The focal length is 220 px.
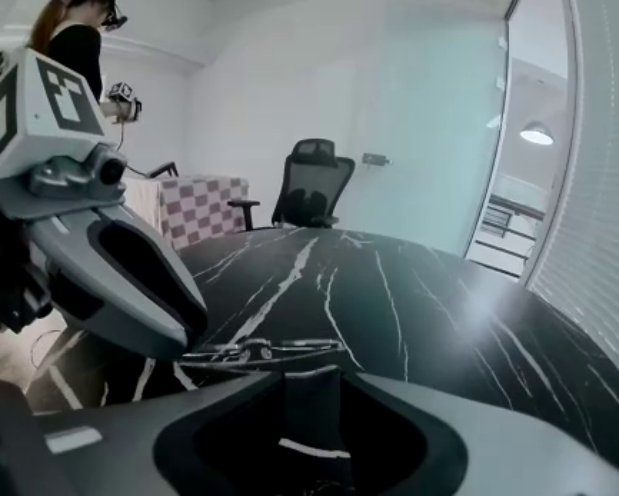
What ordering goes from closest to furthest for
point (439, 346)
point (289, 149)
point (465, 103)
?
point (439, 346), point (465, 103), point (289, 149)

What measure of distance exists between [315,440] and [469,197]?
1702 mm

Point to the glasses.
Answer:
(262,349)

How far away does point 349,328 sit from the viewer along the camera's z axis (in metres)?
0.23

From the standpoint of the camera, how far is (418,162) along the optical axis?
1.40 metres

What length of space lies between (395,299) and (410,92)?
1.65 metres

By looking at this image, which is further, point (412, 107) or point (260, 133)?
point (260, 133)

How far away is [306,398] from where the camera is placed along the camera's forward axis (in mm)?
142

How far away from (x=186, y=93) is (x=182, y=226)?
2.22 m

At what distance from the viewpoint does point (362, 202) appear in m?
1.65

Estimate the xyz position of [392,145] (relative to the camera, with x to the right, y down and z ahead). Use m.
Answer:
(0.592, -0.754, 1.444)

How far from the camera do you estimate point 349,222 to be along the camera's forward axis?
173.8cm

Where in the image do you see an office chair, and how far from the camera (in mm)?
(310, 186), 1481 mm

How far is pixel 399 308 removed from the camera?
27.0 cm

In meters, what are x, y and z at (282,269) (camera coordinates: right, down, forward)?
(-0.044, 0.034, 0.344)

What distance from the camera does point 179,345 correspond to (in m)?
0.10

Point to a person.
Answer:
(82, 37)

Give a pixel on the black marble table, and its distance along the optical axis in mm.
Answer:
[432,309], 273 mm

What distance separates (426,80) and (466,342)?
5.755ft

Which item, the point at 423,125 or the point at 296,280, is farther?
the point at 423,125

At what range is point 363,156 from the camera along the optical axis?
5.044 ft
